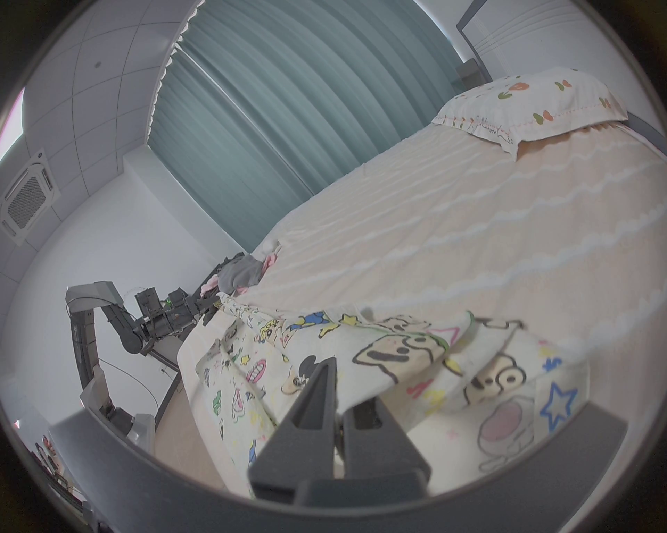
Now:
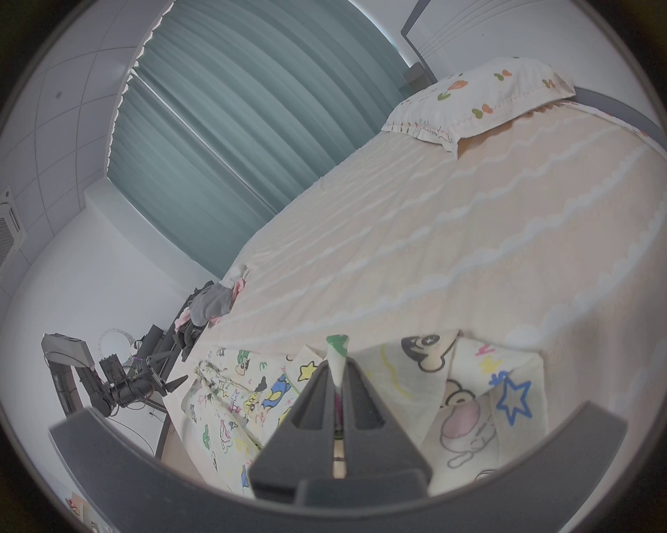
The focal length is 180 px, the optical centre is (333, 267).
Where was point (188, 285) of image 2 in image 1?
[218, 255]
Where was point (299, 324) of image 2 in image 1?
[334, 304]
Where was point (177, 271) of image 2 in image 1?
[209, 240]
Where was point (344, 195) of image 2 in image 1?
[390, 182]
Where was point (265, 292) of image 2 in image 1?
[299, 268]
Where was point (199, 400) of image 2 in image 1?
[215, 365]
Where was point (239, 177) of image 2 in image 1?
[280, 155]
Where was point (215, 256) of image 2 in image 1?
[249, 230]
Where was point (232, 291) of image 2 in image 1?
[263, 264]
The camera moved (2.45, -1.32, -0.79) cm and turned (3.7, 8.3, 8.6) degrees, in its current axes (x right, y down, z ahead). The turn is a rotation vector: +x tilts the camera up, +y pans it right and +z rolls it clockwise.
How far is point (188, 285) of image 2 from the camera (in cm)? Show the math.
Same point in image 1: (218, 255)
Lens distortion: too large to triangulate
Depth ≈ 214.0 cm
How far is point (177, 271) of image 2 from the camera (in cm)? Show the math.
Same point in image 1: (209, 240)
Lens distortion: too large to triangulate
Depth ≈ 205.4 cm
